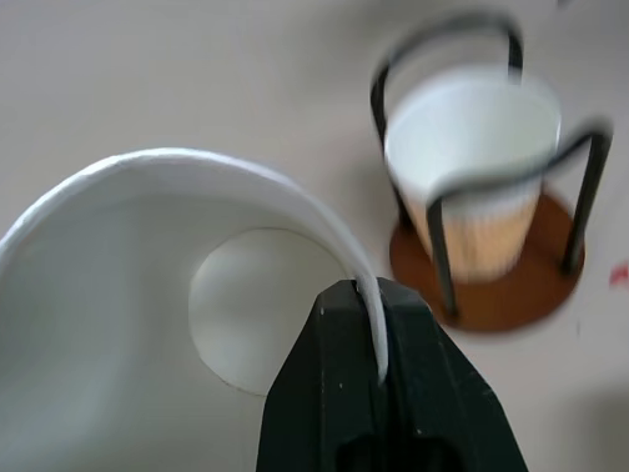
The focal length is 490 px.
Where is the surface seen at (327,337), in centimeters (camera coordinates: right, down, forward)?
(0.2, 1.4, 6.8)

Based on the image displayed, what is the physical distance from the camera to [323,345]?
0.066 meters

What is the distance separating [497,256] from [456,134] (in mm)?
65

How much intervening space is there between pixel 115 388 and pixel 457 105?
195mm

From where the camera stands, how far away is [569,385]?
23.8 centimetres

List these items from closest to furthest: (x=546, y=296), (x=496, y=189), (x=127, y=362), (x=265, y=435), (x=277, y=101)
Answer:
1. (x=265, y=435)
2. (x=127, y=362)
3. (x=496, y=189)
4. (x=546, y=296)
5. (x=277, y=101)

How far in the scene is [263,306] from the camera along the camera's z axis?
13.6 centimetres

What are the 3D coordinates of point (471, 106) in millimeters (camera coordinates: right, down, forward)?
(74, -61, 235)

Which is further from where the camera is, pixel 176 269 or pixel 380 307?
pixel 176 269

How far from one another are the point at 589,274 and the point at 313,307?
23.9 centimetres

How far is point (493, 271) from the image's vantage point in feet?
0.868

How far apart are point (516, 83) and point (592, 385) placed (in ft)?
0.488

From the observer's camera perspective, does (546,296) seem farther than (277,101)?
No

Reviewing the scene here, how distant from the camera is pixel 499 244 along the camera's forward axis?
23.7 centimetres

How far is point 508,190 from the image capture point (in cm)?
19.7

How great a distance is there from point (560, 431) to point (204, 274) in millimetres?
191

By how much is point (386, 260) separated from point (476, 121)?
0.098 metres

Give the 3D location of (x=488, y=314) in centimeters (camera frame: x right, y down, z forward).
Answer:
(9.2, 4.1, 25.9)

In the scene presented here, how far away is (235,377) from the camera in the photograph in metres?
0.140

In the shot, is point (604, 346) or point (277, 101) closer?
point (604, 346)

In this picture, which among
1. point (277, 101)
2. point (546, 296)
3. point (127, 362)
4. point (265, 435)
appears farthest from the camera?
point (277, 101)

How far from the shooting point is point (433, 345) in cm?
6.7

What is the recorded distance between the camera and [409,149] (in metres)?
0.236
